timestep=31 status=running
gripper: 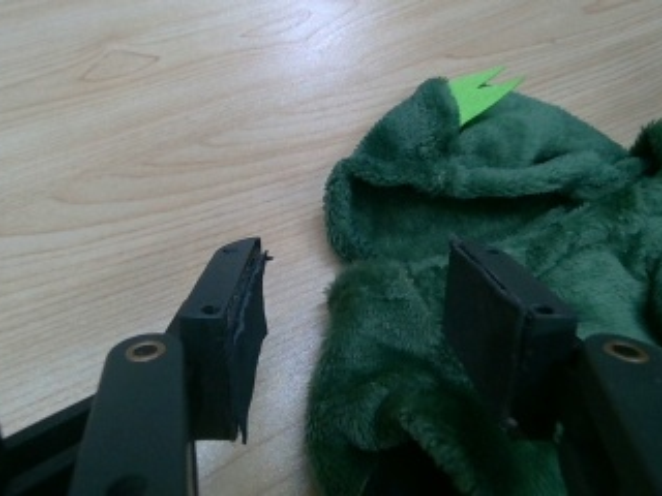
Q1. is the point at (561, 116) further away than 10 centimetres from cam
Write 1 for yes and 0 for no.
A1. 1

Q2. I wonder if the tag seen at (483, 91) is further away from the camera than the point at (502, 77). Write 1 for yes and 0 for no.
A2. 0

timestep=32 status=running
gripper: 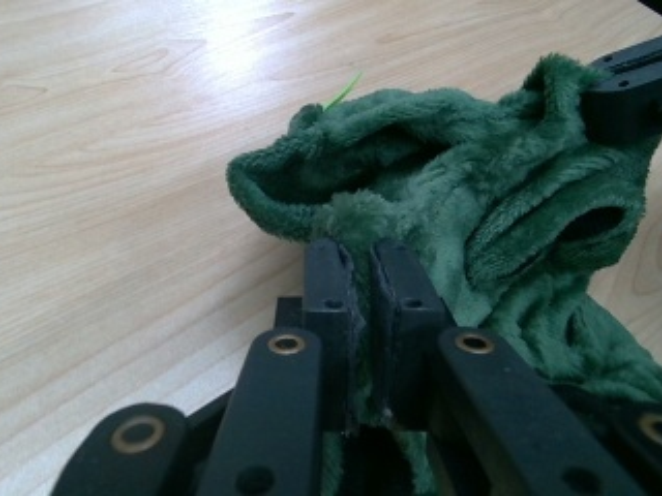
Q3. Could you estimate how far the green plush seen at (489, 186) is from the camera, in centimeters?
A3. 14.2 centimetres

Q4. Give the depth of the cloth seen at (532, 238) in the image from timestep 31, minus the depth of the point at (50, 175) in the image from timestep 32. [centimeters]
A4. -6.9 centimetres

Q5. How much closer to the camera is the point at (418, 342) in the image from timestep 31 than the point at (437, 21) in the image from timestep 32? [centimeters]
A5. 22.6 centimetres

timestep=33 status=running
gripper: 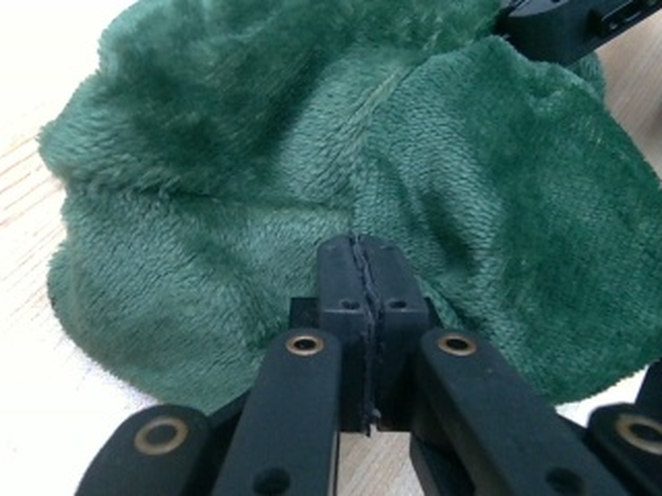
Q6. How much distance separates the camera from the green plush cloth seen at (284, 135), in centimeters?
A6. 12.2 centimetres

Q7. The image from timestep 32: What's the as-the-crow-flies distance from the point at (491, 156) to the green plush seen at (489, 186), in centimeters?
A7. 1.0 centimetres

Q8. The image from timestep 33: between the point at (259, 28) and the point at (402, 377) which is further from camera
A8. The point at (259, 28)

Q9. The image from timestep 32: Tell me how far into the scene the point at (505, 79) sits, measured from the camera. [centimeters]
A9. 31.8 centimetres

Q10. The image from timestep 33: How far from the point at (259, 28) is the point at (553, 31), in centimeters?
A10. 8.2 centimetres

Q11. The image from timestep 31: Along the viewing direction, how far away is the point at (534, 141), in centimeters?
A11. 14.8 centimetres

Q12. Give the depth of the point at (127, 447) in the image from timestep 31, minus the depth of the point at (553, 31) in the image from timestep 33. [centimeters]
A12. -7.8 centimetres

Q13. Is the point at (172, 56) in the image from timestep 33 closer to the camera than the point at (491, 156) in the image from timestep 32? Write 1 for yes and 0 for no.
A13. 1

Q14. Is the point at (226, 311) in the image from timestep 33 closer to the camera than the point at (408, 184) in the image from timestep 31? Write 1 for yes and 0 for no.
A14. 1

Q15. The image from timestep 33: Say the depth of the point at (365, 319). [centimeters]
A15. 7.6 centimetres

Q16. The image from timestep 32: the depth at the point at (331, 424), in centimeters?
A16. 7.9 centimetres

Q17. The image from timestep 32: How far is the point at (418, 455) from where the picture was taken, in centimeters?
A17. 10.2 centimetres

